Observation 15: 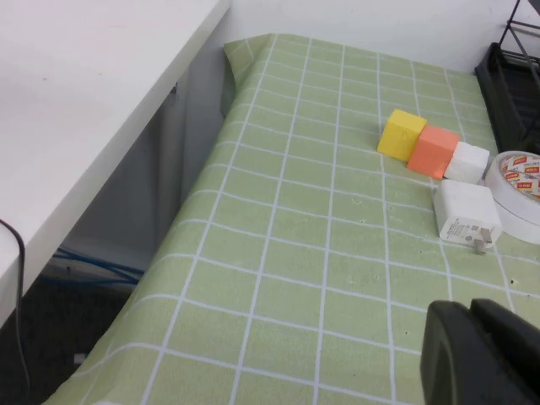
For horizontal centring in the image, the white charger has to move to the left.
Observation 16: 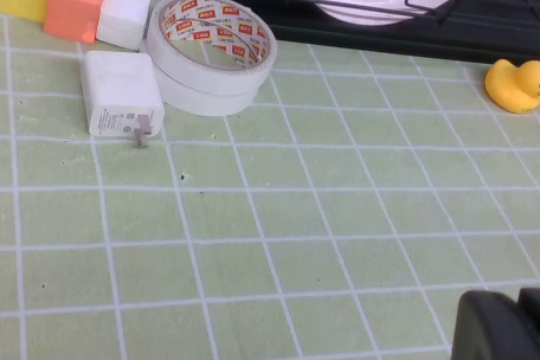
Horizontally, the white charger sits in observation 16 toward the left.
